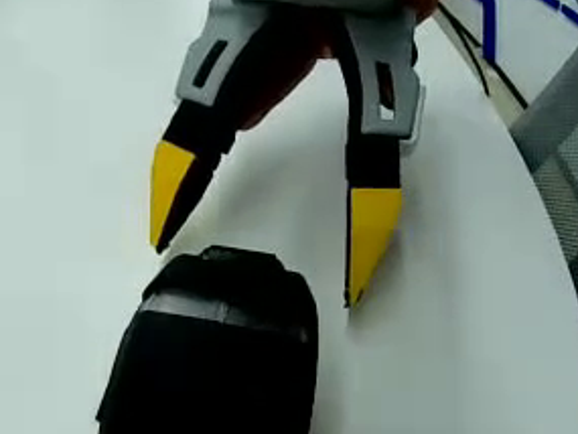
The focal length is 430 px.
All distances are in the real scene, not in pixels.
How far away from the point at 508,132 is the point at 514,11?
104.18 inches

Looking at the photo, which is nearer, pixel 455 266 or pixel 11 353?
pixel 11 353

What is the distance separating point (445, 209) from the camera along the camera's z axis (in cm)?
25.7

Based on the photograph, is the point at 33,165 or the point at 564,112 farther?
the point at 564,112

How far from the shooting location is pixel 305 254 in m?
0.214

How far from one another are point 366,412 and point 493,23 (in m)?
3.179

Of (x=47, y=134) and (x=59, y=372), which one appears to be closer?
(x=59, y=372)

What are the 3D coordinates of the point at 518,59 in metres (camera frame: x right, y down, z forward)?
(1.481, -1.012, 2.323)

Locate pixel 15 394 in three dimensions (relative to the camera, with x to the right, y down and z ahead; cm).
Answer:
(-10.9, 7.1, 13.8)

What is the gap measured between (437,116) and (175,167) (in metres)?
0.247

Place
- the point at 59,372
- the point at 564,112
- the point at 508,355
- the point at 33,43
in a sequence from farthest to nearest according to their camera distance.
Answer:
the point at 33,43, the point at 564,112, the point at 508,355, the point at 59,372

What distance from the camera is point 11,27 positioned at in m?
0.464

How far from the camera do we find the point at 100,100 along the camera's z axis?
31.0 cm

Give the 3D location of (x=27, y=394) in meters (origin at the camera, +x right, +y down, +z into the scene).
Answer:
(-0.104, 0.071, 0.139)

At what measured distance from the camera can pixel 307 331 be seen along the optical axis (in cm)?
8.4

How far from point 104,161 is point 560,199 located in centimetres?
34.9

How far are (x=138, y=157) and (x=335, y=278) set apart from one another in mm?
144

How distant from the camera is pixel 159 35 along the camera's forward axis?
0.421 metres

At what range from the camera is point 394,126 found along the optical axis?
0.578ft

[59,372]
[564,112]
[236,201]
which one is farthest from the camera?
[564,112]

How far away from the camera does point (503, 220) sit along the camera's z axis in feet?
0.855

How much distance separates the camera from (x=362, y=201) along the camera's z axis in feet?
0.591

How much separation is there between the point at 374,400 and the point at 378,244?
65 millimetres
